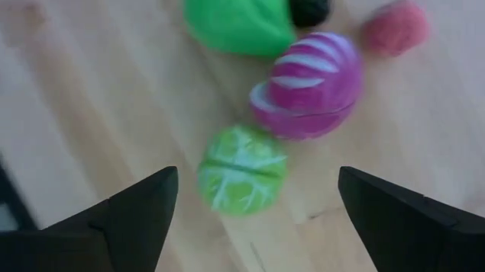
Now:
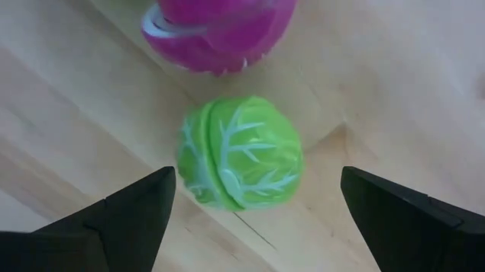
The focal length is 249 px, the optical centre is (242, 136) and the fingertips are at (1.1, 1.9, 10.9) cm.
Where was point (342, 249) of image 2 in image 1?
out of view
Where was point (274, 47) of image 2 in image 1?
[326, 135]
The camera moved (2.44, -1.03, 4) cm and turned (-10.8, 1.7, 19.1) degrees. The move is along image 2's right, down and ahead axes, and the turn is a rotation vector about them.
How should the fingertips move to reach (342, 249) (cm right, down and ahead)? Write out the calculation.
Same point in image 1: out of view, so can't triangulate
Estimated depth ≈ 14.8 cm
Right of the camera = (x - centre x) · depth / focal length = (342 - 242) · 14.8 / 249 = 5.9 cm
Down from the camera = (y - centre y) · depth / focal length = (249 - 136) · 14.8 / 249 = 6.7 cm
Offset = (right, down, depth) - fingertips = (5.9, 6.7, 14.8) - (1.1, 1.9, 10.9) = (4.8, 4.8, 3.9) cm
Is that point where the fingertips would close? no
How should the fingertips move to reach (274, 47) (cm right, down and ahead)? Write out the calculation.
Same point in image 1: (326, 135)
Lens distortion: small
With the camera's turn undone = (326, 135) rotated by (10.8, -1.7, -19.1) degrees = (307, 61)
Disparity in x = 307 - 274 = 33 px
Pixels from centre = 307 - 242 = 65 px
Depth = (focal length · move right - pixels from centre · move ahead) / disparity = (249 · 2.44 - 65 · 4) / 33 = (607.56 - 260) / 33 = 347.56 / 33 = 10.5 cm
Right of the camera = (x - centre x) · depth / focal length = (274 - 242) · 10.5 / 249 = 1.3 cm
Down from the camera = (y - centre y) · depth / focal length = (47 - 136) · 10.5 / 249 = -3.8 cm
Offset = (right, down, depth) - fingertips = (1.3, -3.8, 10.5) - (1.1, 1.9, 10.9) = (0.2, -5.7, -0.4) cm
Is that point where the fingertips would close? no
